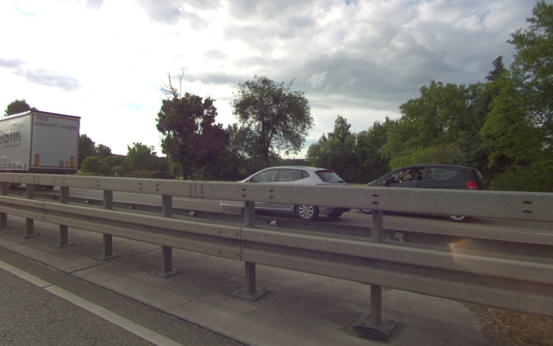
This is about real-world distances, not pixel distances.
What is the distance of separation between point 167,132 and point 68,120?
7.55 m

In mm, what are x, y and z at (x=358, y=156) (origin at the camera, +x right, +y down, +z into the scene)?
(16868, -3303, 80472)

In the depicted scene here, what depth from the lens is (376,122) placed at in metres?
81.8

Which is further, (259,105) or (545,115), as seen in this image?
(259,105)

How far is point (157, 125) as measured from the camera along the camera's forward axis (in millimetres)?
25443

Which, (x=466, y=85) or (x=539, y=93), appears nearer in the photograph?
(x=539, y=93)

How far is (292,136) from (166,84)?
9662 mm

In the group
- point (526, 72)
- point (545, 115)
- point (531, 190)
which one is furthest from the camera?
point (545, 115)

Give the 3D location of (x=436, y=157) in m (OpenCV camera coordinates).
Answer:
(13.25, -1.28, 33.03)

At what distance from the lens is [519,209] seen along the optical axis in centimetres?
271

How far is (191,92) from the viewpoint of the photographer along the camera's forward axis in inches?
1032

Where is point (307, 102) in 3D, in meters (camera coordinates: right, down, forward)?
(1.76, -3.97, 22.03)

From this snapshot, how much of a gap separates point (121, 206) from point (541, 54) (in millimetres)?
15745

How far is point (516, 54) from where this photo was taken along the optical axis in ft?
51.9

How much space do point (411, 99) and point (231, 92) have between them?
36654 mm

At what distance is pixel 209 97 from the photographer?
26807mm

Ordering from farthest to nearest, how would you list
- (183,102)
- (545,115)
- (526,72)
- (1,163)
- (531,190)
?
(183,102), (1,163), (545,115), (526,72), (531,190)

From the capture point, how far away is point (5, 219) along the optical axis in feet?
28.5

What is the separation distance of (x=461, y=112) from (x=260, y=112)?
35.8 metres

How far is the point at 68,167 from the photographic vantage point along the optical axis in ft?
63.7

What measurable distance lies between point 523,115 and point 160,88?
2001 centimetres

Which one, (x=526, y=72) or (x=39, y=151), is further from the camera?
(x=39, y=151)

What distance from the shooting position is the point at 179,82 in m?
25.0
